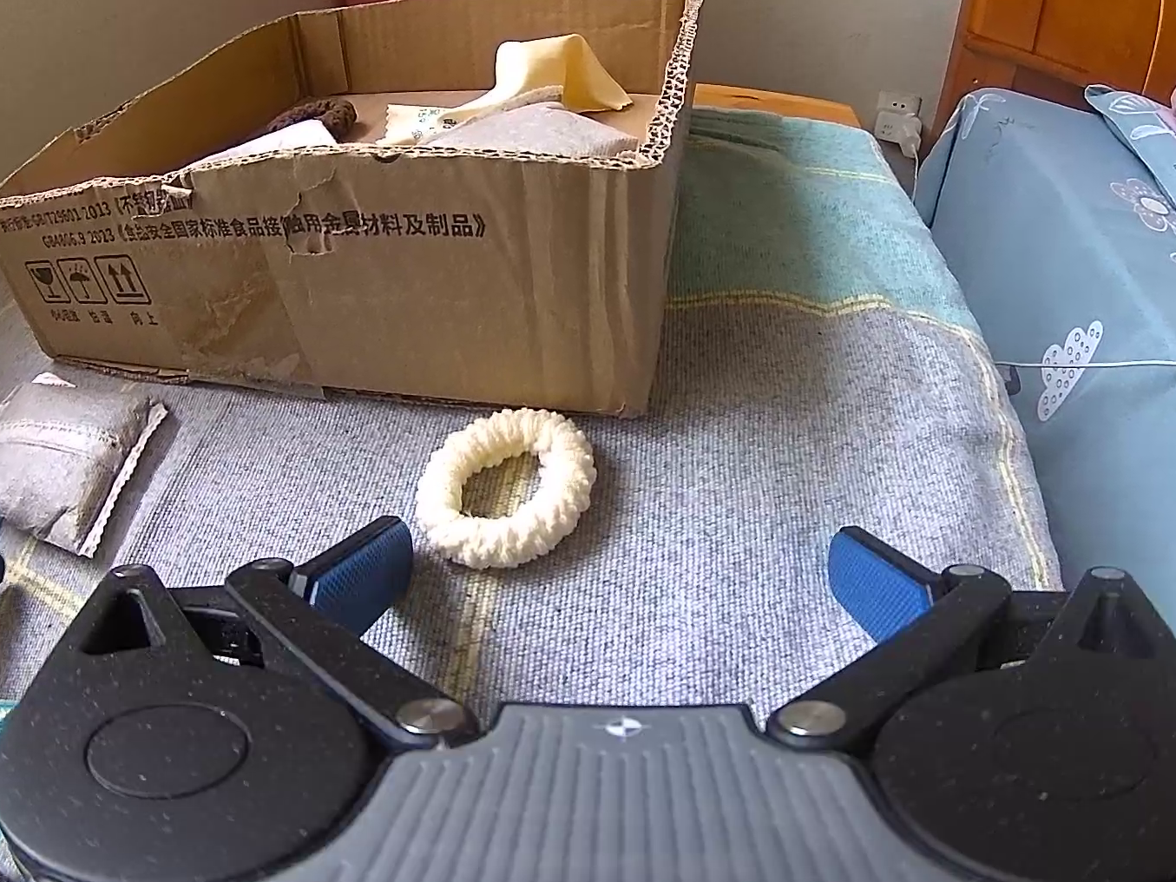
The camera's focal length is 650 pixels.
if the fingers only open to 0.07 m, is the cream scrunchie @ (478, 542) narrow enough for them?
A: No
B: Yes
B

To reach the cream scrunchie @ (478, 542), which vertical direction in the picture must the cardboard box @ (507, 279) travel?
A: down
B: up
A

